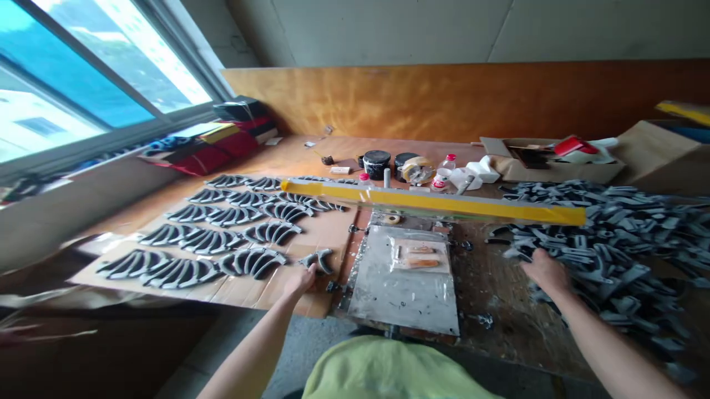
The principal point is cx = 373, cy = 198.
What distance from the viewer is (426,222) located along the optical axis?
0.609m

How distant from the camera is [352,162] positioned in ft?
3.291

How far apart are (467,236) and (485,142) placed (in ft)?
1.793

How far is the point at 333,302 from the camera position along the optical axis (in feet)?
1.534

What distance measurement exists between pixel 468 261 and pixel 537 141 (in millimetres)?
766

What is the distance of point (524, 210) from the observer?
0.135 meters

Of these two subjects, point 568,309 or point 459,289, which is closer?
point 568,309

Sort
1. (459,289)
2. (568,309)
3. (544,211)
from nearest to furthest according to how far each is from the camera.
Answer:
(544,211) < (568,309) < (459,289)

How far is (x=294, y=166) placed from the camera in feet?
3.207

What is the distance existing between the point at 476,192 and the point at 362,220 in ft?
1.736

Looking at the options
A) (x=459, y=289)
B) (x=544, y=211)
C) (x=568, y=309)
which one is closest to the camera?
(x=544, y=211)

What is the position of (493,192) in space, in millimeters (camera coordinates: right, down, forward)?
(524, -36, 754)

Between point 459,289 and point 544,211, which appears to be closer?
point 544,211

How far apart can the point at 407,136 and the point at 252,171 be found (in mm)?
967

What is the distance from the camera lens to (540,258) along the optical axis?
403 millimetres

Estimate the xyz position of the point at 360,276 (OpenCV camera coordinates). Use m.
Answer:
(-0.033, 0.270, 0.450)

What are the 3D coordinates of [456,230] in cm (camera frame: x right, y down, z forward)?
(30.0, 15.3, 62.7)

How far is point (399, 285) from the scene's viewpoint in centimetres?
43.3

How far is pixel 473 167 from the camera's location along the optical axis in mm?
821

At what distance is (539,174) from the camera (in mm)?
670

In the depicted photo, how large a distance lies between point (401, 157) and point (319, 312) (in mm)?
748

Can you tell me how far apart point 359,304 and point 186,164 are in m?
1.121
